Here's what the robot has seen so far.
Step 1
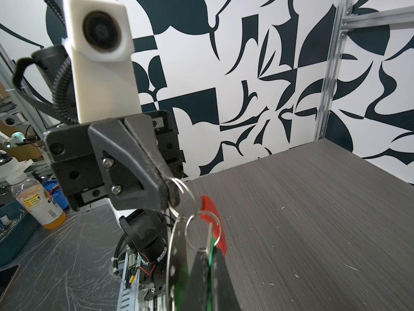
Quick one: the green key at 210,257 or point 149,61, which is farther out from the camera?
Point 149,61
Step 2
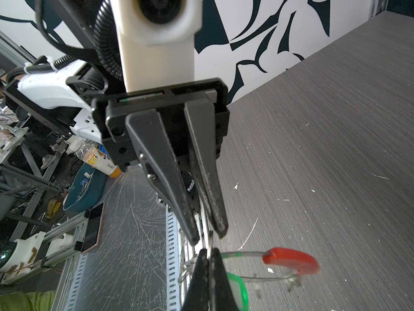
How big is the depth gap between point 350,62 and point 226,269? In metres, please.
Approx. 0.126 m
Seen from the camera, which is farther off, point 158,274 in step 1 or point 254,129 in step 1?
Point 254,129 in step 1
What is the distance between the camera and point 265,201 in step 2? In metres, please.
Approx. 0.408 m
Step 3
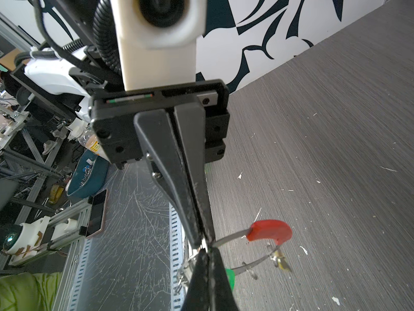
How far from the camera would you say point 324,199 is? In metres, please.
Approx. 0.348 m
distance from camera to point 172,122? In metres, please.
Approx. 0.114 m
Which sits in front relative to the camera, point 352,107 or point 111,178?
Point 352,107
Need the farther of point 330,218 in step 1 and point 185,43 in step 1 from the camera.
Point 185,43 in step 1
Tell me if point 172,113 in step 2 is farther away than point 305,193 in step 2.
No
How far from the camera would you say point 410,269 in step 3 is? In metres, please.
Approx. 0.255 m
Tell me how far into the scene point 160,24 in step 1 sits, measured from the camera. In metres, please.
Approx. 0.502 m
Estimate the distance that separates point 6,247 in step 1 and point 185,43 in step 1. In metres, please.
Approx. 0.763 m
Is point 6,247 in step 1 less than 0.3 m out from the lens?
No
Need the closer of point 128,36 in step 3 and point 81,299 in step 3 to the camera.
Point 128,36 in step 3
